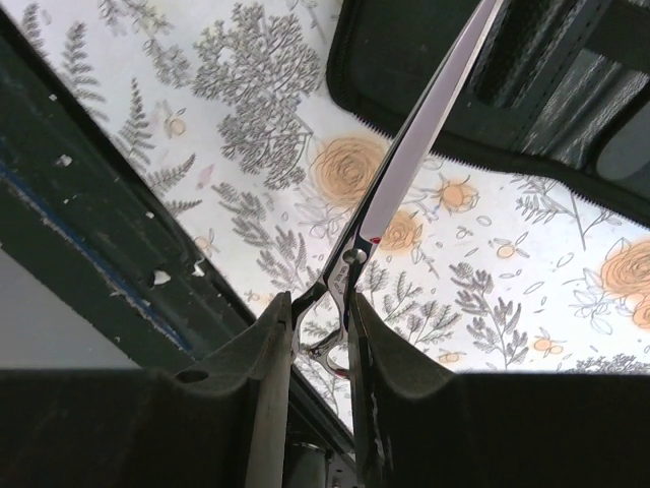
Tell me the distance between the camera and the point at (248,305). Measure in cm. about 27.5cm
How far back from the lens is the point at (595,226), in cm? about 20.7cm
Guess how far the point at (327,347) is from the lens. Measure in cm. about 15.8cm
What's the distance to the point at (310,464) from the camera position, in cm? about 35.4cm
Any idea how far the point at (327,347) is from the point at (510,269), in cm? about 13.2cm
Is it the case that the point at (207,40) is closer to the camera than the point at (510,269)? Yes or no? yes
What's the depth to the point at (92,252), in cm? about 26.0cm
